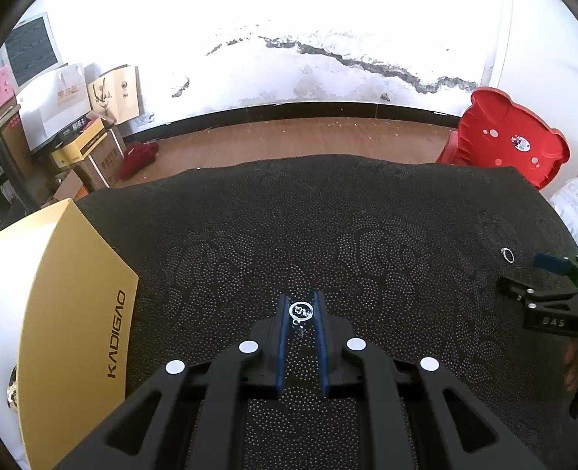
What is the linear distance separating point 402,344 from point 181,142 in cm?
148.7

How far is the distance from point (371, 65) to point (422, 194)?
126.6 centimetres

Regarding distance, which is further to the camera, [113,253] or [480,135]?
[480,135]

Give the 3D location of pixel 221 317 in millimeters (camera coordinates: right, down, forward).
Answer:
(-53, 64, 173)

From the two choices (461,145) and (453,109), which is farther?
(453,109)

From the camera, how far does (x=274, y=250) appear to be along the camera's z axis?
20.8cm

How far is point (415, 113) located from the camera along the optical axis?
1.26m

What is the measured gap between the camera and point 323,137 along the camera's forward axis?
3.851 ft

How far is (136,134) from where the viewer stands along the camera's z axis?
125.2 centimetres

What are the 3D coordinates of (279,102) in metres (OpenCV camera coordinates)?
(-0.061, -0.778, 1.238)

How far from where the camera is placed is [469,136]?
0.47 m

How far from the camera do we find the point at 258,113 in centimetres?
127.9

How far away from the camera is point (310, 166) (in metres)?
0.28

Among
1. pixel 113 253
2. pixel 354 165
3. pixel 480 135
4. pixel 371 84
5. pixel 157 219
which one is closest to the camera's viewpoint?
pixel 113 253

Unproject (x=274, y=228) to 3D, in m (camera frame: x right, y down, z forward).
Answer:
(-0.014, -0.007, 0.222)

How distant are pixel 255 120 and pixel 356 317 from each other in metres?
1.40

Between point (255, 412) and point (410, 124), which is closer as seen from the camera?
point (255, 412)

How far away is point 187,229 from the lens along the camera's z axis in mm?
230

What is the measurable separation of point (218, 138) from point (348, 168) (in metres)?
1.17

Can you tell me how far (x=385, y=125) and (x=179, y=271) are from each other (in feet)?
4.72

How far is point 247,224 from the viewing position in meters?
0.23

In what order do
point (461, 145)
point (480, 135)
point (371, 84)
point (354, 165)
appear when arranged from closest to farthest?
point (354, 165) → point (480, 135) → point (461, 145) → point (371, 84)

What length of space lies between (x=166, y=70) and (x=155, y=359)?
1459mm
